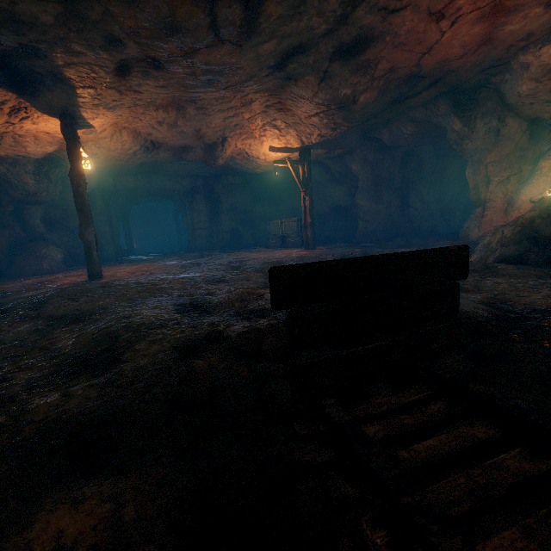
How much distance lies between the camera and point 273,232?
1700 centimetres

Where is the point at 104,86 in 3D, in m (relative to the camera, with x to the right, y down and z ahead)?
(-4.26, -4.71, 6.86)

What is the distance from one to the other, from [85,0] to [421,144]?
1476 cm

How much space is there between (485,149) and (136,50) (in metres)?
10.6

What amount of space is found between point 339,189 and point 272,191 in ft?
16.2

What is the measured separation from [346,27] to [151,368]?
7.16 meters

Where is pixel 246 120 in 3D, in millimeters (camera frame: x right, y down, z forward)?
(-1111, -5984, 10609)

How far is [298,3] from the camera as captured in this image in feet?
15.9

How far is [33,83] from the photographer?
668 centimetres

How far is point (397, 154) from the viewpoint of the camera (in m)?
14.5

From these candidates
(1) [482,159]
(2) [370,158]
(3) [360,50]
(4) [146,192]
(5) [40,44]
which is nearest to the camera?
(5) [40,44]

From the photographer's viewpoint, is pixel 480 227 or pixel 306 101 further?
pixel 480 227

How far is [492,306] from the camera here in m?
3.09

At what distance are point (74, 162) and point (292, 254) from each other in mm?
7847

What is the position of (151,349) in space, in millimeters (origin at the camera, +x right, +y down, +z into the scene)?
(-1004, 601, 2223)

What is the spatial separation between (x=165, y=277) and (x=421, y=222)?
14572 millimetres

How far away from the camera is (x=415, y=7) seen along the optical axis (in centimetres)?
513

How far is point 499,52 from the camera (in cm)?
719

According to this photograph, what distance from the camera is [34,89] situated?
6898 millimetres

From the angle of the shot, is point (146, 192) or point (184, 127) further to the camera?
point (146, 192)

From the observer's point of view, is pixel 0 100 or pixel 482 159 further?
pixel 482 159

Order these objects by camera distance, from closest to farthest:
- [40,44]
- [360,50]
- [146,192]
[40,44]
[360,50]
[146,192]

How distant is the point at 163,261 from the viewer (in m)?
12.7
